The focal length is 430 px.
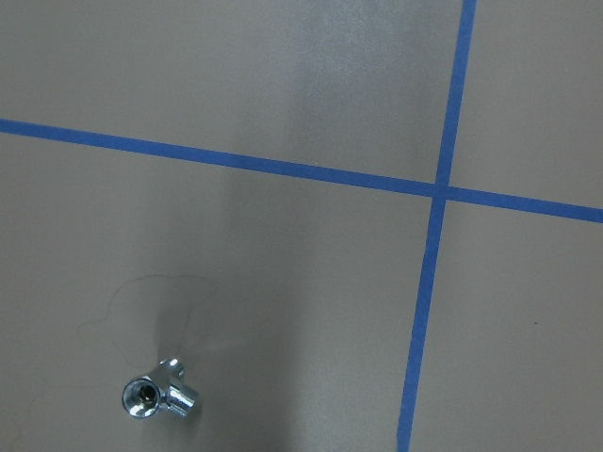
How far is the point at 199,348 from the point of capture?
32.7cm

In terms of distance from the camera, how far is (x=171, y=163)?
0.33 metres

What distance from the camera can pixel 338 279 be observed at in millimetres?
326

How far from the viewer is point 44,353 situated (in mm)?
329

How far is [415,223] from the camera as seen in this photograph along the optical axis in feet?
1.07

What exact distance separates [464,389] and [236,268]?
191mm

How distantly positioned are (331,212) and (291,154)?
0.05 metres

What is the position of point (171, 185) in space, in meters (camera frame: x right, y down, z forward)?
(-0.100, -0.030, 0.331)

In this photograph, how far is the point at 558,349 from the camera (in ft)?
1.05

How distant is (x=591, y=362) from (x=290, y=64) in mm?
316

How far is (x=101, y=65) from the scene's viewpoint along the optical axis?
33.6 cm

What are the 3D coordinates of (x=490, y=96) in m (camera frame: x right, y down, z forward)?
(0.142, -0.097, 0.328)

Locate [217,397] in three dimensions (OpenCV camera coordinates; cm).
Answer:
(-6.3, 13.0, 32.5)

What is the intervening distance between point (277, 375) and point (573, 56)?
1.076 ft

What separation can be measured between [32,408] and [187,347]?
5.00 inches

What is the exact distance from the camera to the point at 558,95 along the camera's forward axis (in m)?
0.33

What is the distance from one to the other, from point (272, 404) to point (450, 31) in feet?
1.02

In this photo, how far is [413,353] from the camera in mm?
323
